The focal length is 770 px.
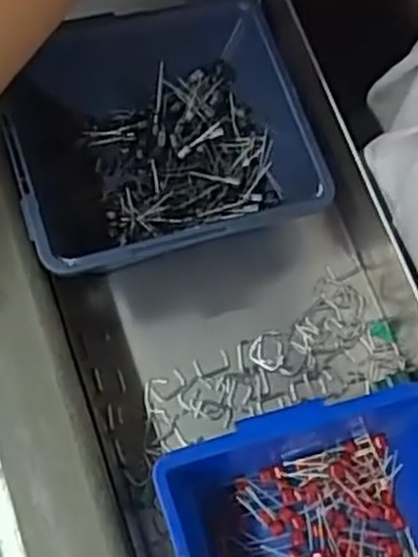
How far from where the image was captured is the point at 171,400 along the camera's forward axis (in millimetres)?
372

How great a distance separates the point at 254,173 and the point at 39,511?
7.73 inches

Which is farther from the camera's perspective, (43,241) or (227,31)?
(227,31)

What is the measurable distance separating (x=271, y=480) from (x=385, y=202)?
13.9 cm

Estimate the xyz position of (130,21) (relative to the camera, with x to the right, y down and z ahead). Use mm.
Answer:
(-38, -124, 375)

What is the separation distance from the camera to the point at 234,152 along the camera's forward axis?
1.309 feet

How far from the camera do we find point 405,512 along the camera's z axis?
1.155ft

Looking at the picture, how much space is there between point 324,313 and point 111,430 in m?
0.12

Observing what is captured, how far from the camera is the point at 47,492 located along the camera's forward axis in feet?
0.98

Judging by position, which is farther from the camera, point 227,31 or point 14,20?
point 227,31

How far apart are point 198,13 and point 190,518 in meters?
0.24

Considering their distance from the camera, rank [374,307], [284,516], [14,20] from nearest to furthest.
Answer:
1. [14,20]
2. [284,516]
3. [374,307]

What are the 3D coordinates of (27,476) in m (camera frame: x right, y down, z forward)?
(-0.072, 0.079, 0.299)

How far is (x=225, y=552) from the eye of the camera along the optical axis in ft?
1.14

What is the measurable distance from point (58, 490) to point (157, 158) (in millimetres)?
181

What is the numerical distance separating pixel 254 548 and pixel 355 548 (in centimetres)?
4.6

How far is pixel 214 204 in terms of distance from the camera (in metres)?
0.39

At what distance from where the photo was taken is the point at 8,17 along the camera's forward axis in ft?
0.98

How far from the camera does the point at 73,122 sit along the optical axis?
15.96 inches

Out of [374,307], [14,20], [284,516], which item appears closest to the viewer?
[14,20]

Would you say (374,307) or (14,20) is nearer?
(14,20)

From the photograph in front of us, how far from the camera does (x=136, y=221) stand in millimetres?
388

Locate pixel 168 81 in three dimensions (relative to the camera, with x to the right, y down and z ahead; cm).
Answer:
(-2.1, -10.3, 40.6)
